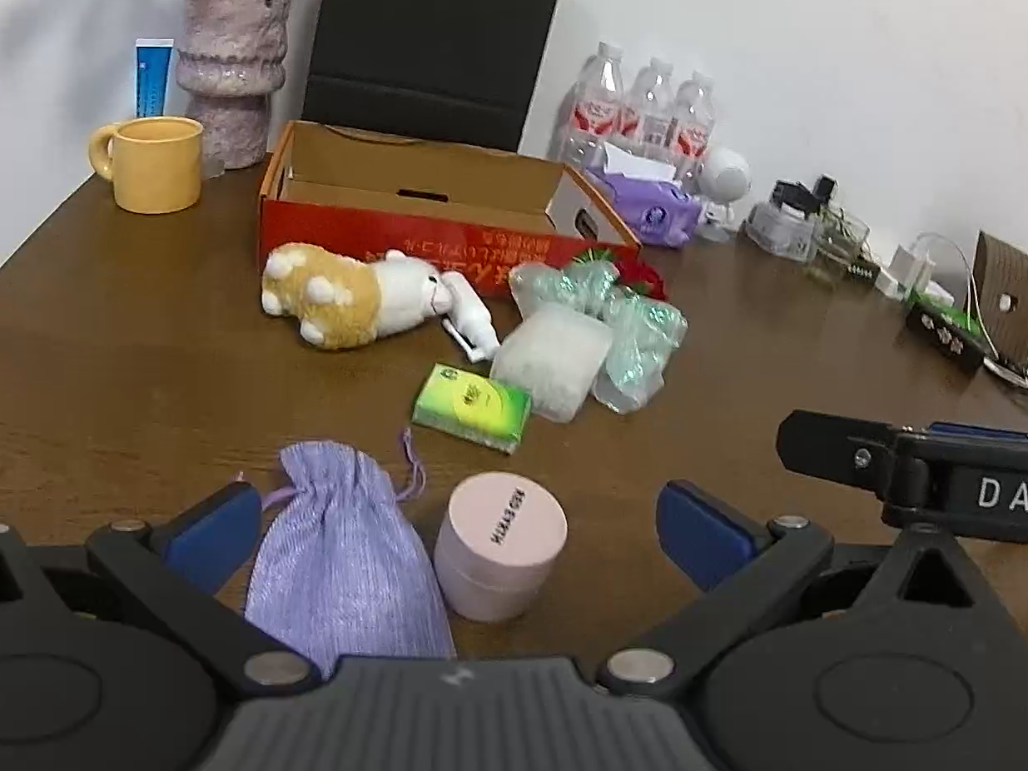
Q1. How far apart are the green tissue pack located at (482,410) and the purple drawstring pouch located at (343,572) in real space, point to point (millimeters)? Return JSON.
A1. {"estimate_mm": 152}

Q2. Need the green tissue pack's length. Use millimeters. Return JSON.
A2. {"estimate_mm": 67}

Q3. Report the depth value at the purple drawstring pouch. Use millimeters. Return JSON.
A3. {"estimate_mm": 256}

